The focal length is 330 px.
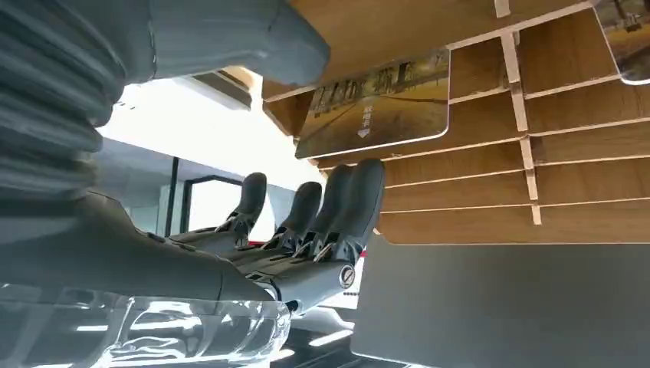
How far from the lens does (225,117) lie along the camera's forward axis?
0.984 ft

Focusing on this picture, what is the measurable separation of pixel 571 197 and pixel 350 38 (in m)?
0.133

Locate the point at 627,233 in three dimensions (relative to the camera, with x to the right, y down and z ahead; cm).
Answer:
(15.5, 2.4, 16.9)

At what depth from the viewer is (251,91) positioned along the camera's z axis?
30.7 cm

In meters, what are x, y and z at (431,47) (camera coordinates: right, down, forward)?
(0.036, -0.048, 0.114)

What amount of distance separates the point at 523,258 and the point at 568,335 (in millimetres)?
64

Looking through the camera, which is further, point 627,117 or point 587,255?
point 587,255

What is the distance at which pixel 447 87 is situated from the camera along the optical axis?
4.12 inches

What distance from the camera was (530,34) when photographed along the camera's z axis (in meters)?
0.130

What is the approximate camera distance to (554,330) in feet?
0.812

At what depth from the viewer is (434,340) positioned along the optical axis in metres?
0.284

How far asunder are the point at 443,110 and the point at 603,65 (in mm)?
63

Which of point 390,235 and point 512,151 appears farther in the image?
point 390,235

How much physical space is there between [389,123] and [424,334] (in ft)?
0.806

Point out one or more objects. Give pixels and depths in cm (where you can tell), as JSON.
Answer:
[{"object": "organizer", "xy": [582, 160]}, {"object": "landscape-printed card", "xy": [375, 103], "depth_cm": 11.8}]

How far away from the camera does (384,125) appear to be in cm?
10.9

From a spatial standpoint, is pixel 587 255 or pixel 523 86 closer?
pixel 523 86

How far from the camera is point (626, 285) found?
240 millimetres
